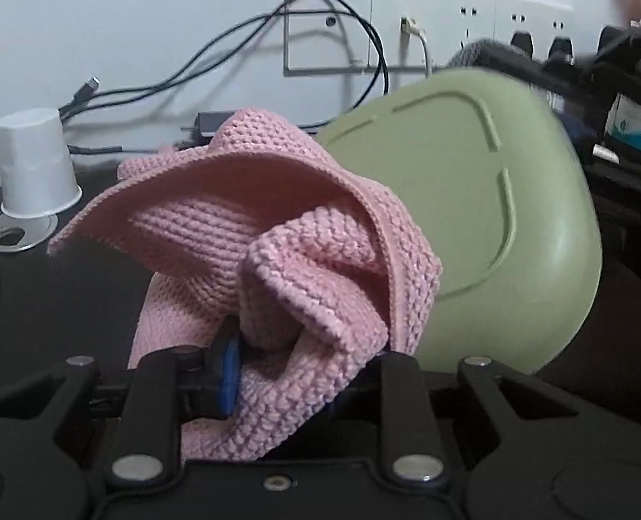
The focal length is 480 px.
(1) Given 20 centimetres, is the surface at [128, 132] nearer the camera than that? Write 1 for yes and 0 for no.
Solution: 0
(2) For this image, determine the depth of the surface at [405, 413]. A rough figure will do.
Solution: The scene depth at the surface at [405, 413] is 8 centimetres.
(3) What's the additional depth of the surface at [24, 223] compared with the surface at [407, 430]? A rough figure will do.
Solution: Compared with the surface at [407, 430], the surface at [24, 223] is farther from the lens by 22 centimetres.
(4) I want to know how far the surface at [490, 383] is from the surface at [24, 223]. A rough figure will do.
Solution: The segment joining the surface at [490, 383] and the surface at [24, 223] has a length of 32 centimetres.
